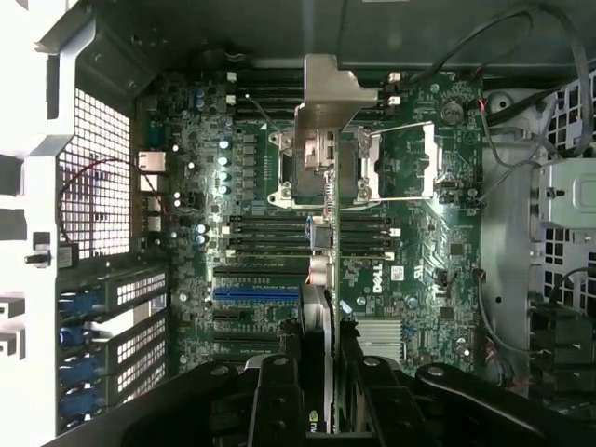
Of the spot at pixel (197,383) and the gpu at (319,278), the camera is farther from the gpu at (319,278).
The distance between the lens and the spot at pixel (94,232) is 253 mm.
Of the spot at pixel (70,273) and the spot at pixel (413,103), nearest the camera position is the spot at pixel (70,273).
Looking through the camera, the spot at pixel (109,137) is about 271 mm away.
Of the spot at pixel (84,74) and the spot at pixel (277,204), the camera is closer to the spot at pixel (84,74).
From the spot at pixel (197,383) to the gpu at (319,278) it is 69 mm.
